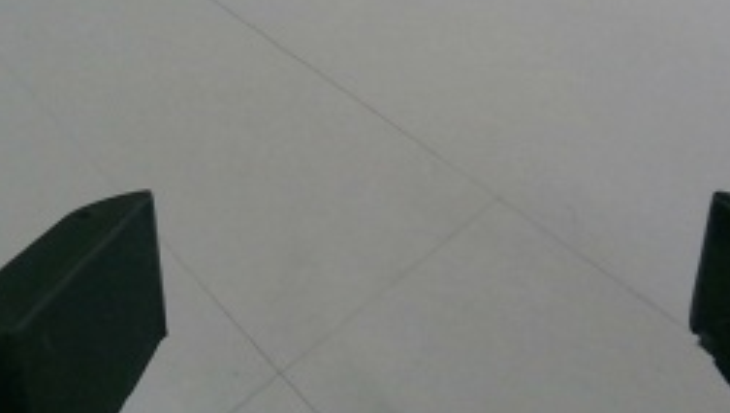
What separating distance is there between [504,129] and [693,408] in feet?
0.372

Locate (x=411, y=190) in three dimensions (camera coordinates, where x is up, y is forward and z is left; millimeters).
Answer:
(6, 218, -16)

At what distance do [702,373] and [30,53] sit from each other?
279 millimetres

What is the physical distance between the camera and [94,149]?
233 mm

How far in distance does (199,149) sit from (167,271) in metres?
0.054

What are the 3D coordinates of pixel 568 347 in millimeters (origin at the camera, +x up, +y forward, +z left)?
(-40, 179, -57)

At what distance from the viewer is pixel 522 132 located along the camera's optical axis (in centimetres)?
23.5

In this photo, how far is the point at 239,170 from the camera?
225 mm

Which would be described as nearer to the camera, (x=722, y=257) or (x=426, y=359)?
(x=722, y=257)

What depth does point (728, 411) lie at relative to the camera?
166 millimetres

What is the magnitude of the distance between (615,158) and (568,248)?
1.86 inches

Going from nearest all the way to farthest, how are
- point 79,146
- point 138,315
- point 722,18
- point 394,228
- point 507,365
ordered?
point 138,315 → point 507,365 → point 394,228 → point 79,146 → point 722,18

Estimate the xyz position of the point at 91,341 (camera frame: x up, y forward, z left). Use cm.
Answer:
(-1.6, 7.5, 3.2)

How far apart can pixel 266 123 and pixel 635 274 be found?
0.458 feet

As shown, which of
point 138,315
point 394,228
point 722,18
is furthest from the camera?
point 722,18

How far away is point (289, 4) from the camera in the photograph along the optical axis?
29.3 cm

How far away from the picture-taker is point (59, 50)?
272mm

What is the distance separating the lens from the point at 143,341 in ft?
0.291

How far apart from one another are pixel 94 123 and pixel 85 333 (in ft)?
0.622

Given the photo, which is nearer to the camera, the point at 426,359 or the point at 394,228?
the point at 426,359

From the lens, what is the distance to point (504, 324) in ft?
0.604

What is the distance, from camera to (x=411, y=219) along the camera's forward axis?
210 mm

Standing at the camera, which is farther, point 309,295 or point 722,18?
point 722,18
